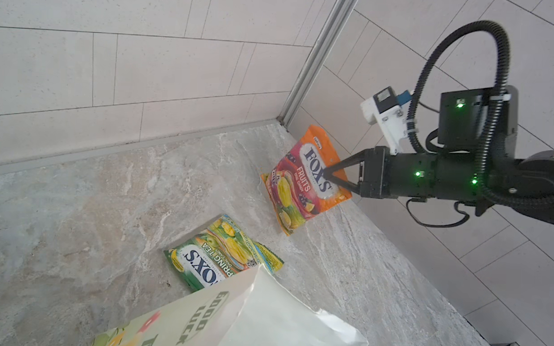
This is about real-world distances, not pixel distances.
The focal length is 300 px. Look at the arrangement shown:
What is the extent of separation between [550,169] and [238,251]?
0.38 m

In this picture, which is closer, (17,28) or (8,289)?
(8,289)

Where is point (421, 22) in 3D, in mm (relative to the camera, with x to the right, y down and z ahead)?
(290, -287, 705)

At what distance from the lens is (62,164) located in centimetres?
47.2

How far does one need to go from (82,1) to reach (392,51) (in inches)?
24.62

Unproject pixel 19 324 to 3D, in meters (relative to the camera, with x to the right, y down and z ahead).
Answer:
(-0.303, 0.166, 0.302)

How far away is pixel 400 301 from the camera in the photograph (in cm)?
62.3

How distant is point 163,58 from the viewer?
0.54 metres

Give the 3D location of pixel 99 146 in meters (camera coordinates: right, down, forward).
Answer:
(-0.352, -0.049, 0.555)

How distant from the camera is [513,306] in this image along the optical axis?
689mm

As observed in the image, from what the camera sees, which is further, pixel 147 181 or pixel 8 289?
pixel 147 181

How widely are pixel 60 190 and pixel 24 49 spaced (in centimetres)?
19.3

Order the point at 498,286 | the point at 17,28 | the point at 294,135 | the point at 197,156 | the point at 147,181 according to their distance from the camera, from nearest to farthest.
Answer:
the point at 17,28
the point at 147,181
the point at 197,156
the point at 498,286
the point at 294,135

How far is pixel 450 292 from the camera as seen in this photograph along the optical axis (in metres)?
0.76

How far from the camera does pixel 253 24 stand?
25.22 inches

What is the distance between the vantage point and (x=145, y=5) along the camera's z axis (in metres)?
0.46

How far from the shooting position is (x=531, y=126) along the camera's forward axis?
0.63m

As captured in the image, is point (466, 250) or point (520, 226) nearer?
point (520, 226)

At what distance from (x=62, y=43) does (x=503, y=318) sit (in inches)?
37.95

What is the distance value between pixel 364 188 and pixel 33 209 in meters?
0.48

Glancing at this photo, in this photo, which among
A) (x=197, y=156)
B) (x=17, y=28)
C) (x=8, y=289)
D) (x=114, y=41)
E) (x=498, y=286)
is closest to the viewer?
(x=8, y=289)

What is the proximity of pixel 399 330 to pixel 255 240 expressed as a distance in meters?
0.30

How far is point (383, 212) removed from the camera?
819 mm
